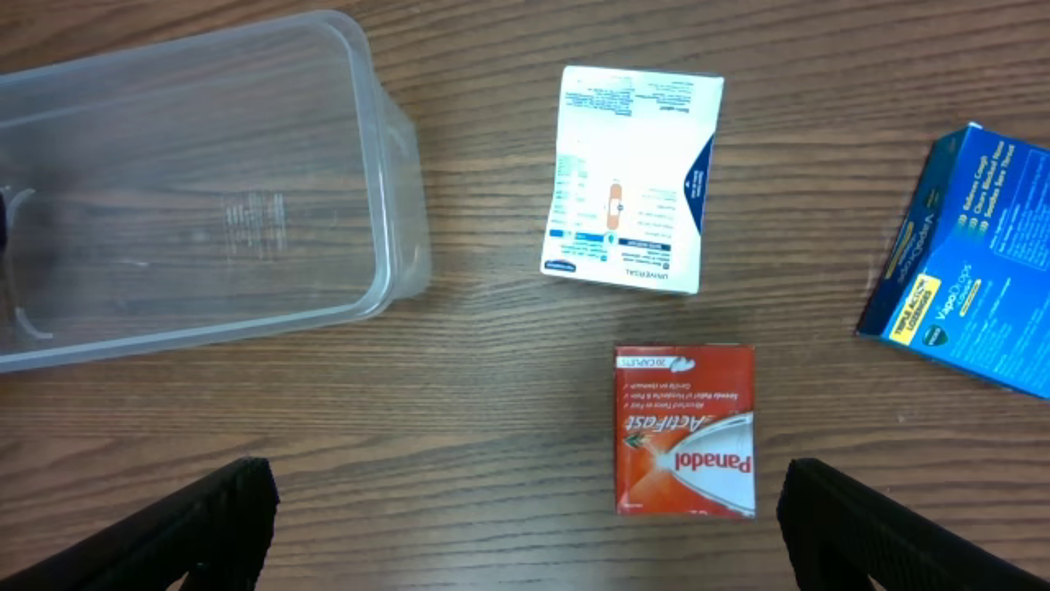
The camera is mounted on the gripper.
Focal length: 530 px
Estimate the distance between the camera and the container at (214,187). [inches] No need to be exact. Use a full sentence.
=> Looking through the camera, the container at (214,187) is about 13 inches away.
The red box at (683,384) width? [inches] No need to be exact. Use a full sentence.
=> For the red box at (683,384), the width is 3 inches.
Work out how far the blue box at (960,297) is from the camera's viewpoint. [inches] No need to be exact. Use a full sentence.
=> The blue box at (960,297) is at a depth of 10 inches.
